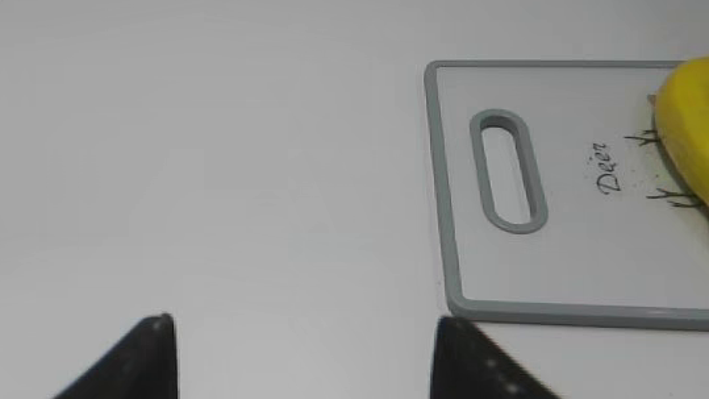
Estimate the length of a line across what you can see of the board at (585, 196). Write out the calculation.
True size ~ 15.9 cm
Endpoints: (436, 196), (695, 196)
Size in pixels = 695 - 436 = 259 px
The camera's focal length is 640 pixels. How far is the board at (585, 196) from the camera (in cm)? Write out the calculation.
Distance = focal length * true size / size in pixels = 640 * 15.9 / 259 = 39.3 cm
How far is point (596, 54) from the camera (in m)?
0.52
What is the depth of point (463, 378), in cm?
9.9
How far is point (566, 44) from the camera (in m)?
0.53
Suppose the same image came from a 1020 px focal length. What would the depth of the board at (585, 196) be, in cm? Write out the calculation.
Distance = focal length * true size / size in pixels = 1020 * 15.9 / 259 = 62.6 cm
